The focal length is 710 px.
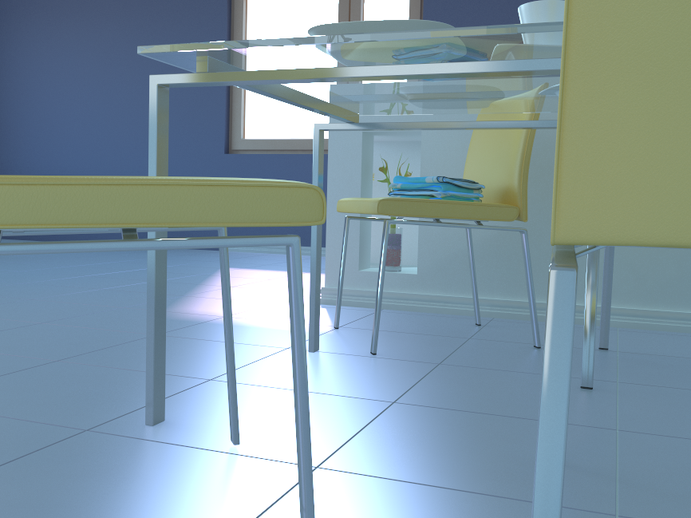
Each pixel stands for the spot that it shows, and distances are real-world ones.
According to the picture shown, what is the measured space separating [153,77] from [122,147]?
4679 mm

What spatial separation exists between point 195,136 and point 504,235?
3483mm

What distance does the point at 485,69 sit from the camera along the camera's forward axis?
0.92 metres

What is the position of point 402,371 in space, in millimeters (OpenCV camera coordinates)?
(125, 246, 1552)

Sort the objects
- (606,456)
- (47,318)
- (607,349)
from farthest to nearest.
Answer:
1. (47,318)
2. (607,349)
3. (606,456)

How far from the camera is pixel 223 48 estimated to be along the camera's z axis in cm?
102

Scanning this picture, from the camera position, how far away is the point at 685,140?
545 millimetres

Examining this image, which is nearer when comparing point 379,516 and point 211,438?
point 379,516

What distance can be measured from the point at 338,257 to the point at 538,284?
0.71 metres

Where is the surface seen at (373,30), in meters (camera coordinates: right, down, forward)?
(0.04, -0.32, 0.98)

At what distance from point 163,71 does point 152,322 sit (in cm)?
460

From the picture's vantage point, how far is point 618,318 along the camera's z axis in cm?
220

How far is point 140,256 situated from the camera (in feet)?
14.9

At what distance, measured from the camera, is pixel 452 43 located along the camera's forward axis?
93 centimetres

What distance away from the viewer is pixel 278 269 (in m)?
3.90

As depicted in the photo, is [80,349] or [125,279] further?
[125,279]

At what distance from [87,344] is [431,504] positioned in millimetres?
1175

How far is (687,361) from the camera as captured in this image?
67.4 inches

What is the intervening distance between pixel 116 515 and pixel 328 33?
0.68 m

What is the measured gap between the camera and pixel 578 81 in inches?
22.8

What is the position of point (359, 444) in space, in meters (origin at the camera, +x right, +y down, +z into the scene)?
(0.02, 0.28, 1.08)

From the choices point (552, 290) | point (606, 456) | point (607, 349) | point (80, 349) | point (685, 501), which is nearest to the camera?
point (552, 290)
